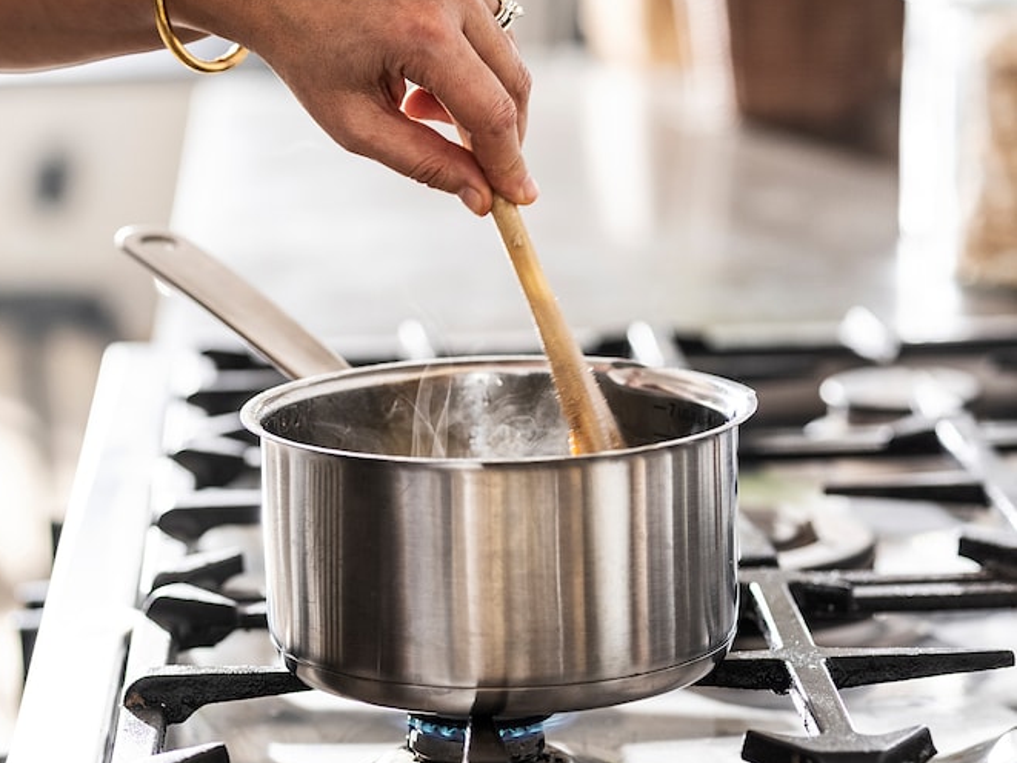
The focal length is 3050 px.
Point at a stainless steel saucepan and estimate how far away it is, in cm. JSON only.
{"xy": [479, 519], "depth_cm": 95.7}
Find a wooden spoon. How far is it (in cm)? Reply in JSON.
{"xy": [553, 325], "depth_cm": 104.4}
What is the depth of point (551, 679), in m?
0.975
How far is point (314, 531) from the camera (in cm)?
99.2
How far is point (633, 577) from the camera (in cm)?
97.6
